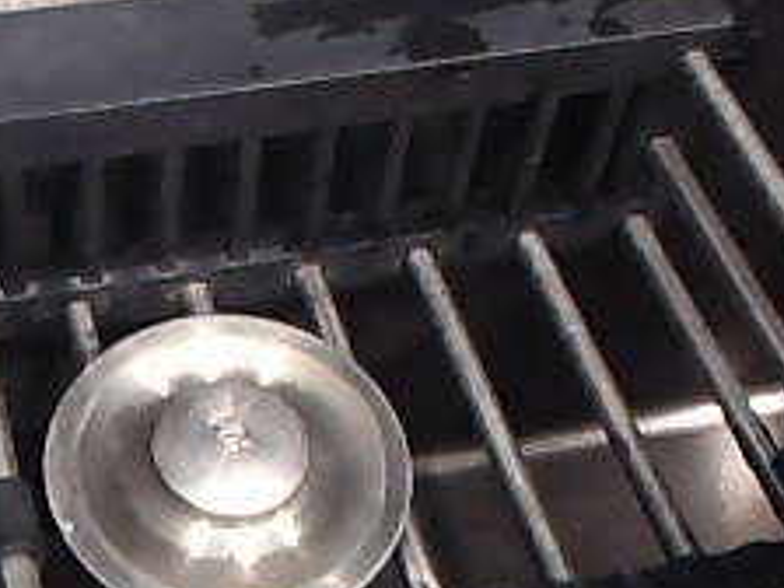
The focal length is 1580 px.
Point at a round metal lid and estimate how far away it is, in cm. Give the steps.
Position in the image: (225, 460)
Endpoints: (47, 474), (407, 474)
Size in the image = 407 - 47 = 360 px
Actual size ~ 8.4 cm
Distance = focal length * actual size / size in the image = 1580 * 8.4 / 360 = 36.9 cm
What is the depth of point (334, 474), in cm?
37.2
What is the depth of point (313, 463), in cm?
37.2
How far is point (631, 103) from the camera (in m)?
0.41
